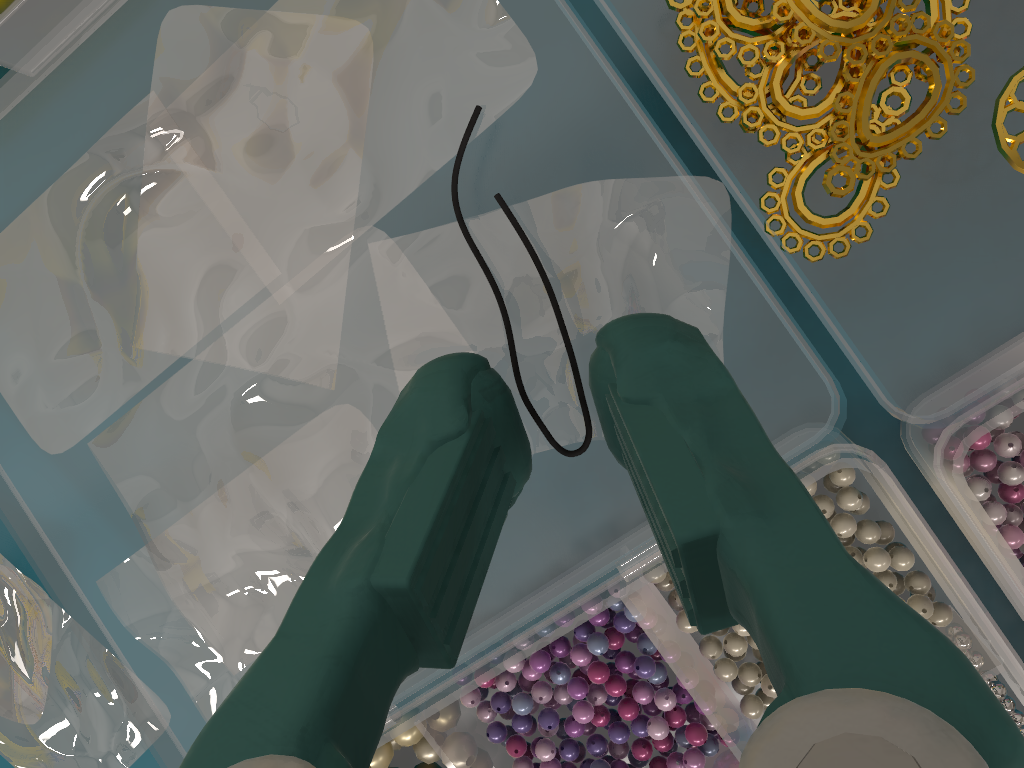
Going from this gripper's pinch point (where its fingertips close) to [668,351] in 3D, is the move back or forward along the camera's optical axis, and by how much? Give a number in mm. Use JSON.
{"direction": "back", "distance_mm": 18}

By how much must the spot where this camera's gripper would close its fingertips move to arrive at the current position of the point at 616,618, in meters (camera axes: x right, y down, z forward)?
(0.012, 0.041, 0.028)

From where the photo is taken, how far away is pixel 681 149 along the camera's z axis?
142 mm

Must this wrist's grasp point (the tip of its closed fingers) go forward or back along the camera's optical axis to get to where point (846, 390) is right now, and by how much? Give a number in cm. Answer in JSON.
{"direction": "forward", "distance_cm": 2.4}

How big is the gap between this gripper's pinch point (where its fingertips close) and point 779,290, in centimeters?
4.9

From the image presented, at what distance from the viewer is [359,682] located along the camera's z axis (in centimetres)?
8.7

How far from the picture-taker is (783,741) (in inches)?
2.49

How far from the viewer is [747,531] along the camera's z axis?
0.269 ft

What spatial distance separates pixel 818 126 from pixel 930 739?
9.0cm

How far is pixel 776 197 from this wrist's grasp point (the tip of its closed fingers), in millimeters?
45

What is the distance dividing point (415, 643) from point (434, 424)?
0.028m

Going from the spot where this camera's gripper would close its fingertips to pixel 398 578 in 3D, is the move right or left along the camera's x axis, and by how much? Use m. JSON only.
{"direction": "left", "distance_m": 0.019}

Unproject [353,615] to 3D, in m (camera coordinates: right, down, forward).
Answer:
(-0.017, 0.025, 0.090)

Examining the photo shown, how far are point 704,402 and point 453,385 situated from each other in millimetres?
33

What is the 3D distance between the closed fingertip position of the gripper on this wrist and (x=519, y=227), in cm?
2.9

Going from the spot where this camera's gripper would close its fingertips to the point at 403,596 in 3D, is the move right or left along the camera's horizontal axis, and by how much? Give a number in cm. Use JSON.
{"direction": "left", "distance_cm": 1.9}

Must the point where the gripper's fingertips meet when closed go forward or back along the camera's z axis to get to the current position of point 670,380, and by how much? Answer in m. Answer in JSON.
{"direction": "back", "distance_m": 0.020}

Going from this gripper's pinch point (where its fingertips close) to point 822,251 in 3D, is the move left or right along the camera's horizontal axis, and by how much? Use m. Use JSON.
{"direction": "right", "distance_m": 0.040}

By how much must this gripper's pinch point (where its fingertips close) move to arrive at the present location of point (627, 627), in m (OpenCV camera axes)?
(0.014, 0.042, 0.027)

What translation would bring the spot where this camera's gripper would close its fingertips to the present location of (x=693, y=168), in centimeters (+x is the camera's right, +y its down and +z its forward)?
(2.4, -3.9, 1.9)
